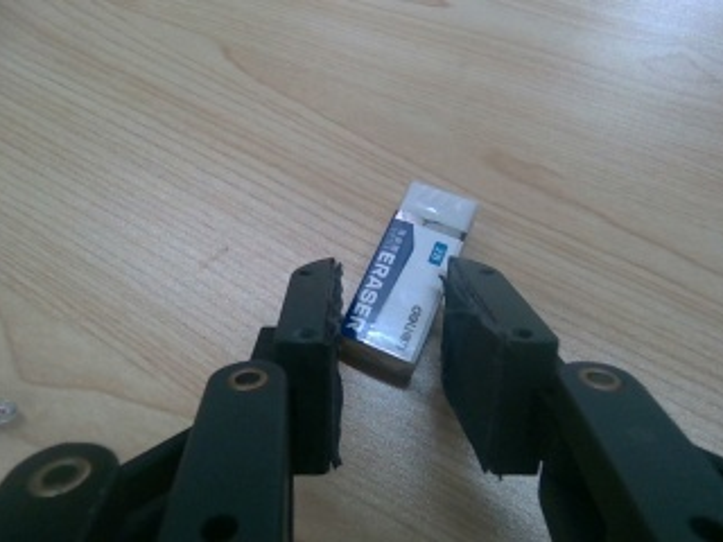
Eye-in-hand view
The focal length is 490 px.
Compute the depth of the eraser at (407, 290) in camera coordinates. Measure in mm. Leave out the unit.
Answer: 96
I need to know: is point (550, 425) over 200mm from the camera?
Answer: no
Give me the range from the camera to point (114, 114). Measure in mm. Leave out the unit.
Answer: 145
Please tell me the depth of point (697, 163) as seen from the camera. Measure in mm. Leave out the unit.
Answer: 134
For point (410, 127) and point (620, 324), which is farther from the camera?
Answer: point (410, 127)
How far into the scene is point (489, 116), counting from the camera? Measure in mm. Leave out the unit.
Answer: 142
